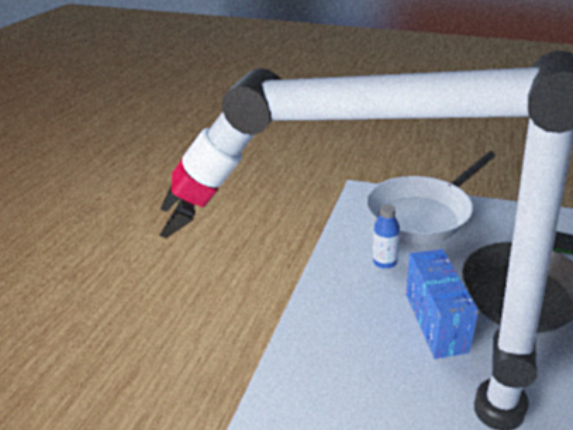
Is it the bottle near column 386, row 238 or pixel column 445, row 295 that's farther from the camera?
The bottle near column 386, row 238.
From the camera, how far is the pan near column 427, row 205? No need to be exact. Say it as you would aloud.
One thousand two hundred fifty-six millimetres.
Report the depth value at the box near column 441, row 303. No need to be exact. Say it as you would aloud.
Eight hundred thirty-three millimetres.
Camera-to-pixel column 461, row 351 range? No need to be exact. Say it as you would aloud.
Eight hundred sixty-three millimetres.
